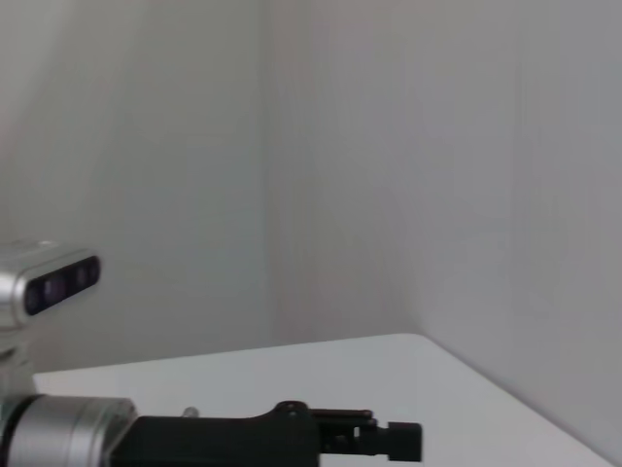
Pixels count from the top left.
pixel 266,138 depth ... 1.410 m
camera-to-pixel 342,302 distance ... 1.005 m
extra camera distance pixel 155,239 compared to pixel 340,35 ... 0.500 m
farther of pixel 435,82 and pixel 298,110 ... pixel 298,110
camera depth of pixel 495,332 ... 0.613 m
